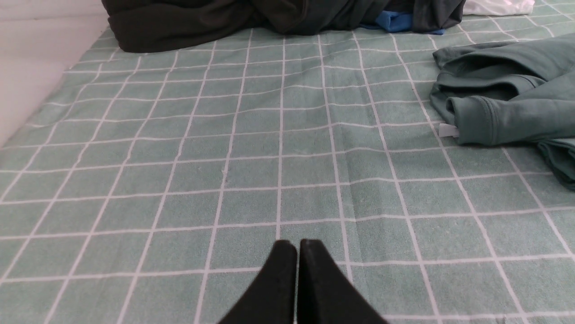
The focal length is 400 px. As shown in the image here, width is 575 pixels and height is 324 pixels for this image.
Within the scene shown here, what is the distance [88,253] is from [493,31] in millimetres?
530

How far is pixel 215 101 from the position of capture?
1.482ft

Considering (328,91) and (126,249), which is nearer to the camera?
(126,249)

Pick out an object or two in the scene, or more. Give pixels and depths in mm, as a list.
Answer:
- small white tag (447,131): 367 mm

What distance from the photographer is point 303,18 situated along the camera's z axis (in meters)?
0.541

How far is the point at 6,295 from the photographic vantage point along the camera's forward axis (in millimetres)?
272

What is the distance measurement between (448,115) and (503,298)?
0.194 m

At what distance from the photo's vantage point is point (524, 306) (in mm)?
238

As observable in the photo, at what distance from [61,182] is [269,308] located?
1.128 ft

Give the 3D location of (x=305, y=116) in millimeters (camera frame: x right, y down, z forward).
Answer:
(16, -51, 409)

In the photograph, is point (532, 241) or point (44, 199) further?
point (44, 199)

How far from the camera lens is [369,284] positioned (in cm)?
25.7

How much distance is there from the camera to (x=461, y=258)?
267mm

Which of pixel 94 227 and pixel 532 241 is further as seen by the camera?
pixel 94 227

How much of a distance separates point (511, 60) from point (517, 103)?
0.333 feet

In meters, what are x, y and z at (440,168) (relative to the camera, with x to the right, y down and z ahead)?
(0.124, 0.001, 0.335)

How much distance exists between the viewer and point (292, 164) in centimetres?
35.4

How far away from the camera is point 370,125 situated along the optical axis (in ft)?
1.283
